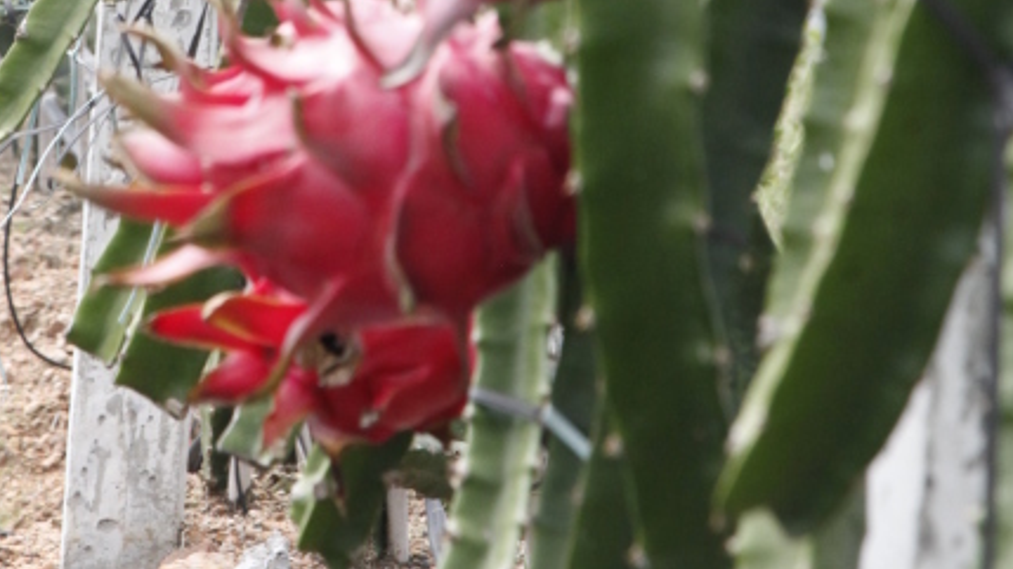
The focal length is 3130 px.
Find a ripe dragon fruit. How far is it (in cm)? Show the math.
Pixel: (355, 161)
Endpoints: (86, 192), (567, 157)
Span in pixels = sqrt((567 - 86)^2 + (192 - 157)^2) = 482 px
True span: about 16.1 cm
Distance = focal length * true span / span in pixels = 3130 * 16.1 / 482 = 104.5 cm
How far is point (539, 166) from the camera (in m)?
1.060
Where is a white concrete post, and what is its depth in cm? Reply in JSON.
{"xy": [114, 428], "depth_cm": 217.3}
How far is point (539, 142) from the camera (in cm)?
106.1
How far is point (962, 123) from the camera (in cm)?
101.5
